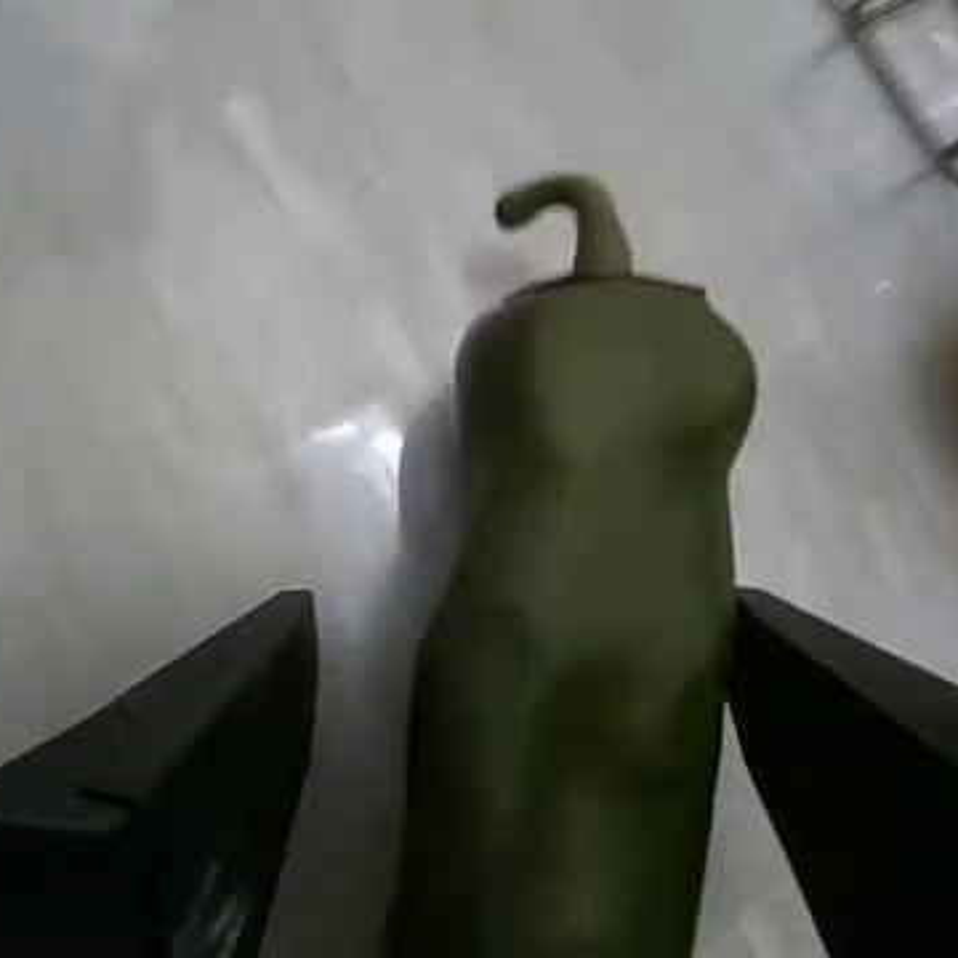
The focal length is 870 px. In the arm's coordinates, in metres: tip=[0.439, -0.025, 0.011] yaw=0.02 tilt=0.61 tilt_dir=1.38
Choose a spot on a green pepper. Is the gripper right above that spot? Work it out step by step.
Green pepper: pixel (584, 560)
Spot straight below the gripper: (516, 629)
Error right in the image ≈ 0.002 m
Error up in the image ≈ 0.006 m
Image right, in the arm's axes = (cos(yaw), sin(yaw)) = (cos(0.02), sin(0.02)) = (1.000, 0.020)
Image up, in the arm's axes = (-sin(yaw), cos(yaw)) = (-0.020, 1.000)
Move = error right × image right + error up × image up = 0.002 × (1.000, 0.020) + 0.006 × (-0.020, 1.000) = (0.002, 0.006) m
New position = tip + move = (0.439, -0.025) + (0.002, 0.006) = (0.441, -0.019) m
Distance to move = √(0.002² + 0.006²) = 0.006 m
Lined up (within 0.02 m)? 0.006 < 0.02, so yes
